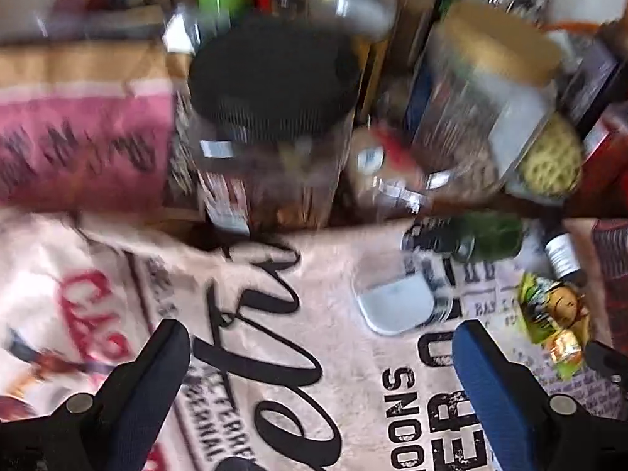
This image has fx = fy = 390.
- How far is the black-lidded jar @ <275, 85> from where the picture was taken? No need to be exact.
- It's roughly 0.17 m from the lens.
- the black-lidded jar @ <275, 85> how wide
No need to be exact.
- Roughly 0.08 m.
